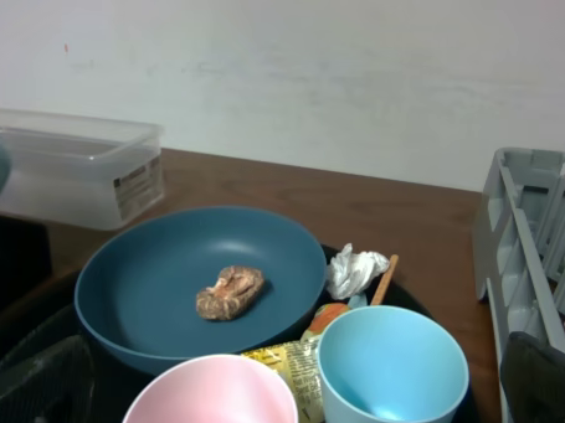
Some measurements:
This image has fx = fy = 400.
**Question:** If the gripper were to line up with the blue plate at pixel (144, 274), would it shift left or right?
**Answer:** Looks like left.

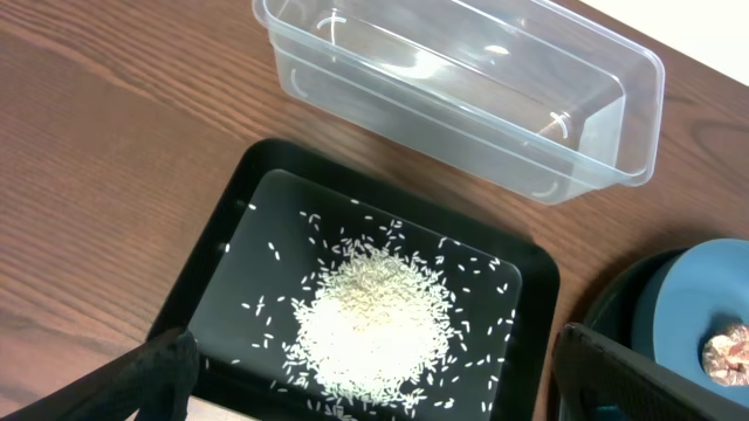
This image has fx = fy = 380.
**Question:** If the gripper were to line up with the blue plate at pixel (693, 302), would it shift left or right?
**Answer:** Looks like right.

